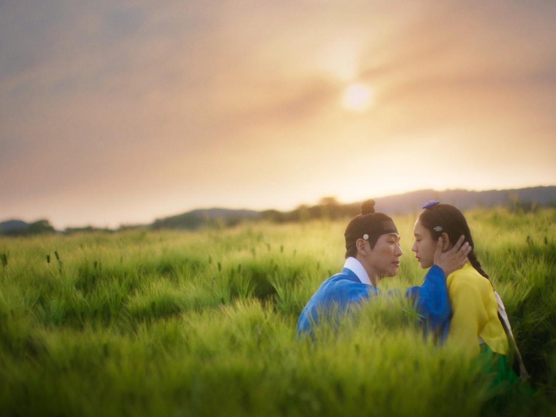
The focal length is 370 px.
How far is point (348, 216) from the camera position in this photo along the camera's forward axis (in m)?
14.0

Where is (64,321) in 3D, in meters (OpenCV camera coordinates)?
(-1.86, 0.99, 3.23)

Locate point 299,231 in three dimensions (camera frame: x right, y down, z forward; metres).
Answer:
(0.53, 0.56, 8.86)

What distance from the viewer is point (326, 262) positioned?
4.66 m

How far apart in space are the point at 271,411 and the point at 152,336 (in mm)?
1267

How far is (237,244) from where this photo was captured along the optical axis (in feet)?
22.9

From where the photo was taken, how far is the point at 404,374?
1.70 m

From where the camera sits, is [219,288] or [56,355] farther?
[219,288]

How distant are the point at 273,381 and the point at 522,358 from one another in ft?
8.51

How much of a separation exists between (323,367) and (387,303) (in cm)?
85

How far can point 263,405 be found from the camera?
1511 mm

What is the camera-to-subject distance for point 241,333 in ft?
8.06

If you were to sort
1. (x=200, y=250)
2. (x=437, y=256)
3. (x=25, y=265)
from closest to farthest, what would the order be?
(x=437, y=256)
(x=25, y=265)
(x=200, y=250)

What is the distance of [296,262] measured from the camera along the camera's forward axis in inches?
183

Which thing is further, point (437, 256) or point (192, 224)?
point (192, 224)

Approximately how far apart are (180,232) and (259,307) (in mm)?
8614

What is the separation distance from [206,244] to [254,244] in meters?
0.99

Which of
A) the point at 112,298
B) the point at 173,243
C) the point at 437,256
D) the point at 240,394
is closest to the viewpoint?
the point at 240,394

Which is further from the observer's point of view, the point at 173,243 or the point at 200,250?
the point at 173,243

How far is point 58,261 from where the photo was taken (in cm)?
457

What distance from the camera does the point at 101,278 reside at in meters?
4.20

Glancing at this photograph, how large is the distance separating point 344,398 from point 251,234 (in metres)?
7.25

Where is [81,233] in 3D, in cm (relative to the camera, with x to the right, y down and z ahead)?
(-573, 74, 1083)
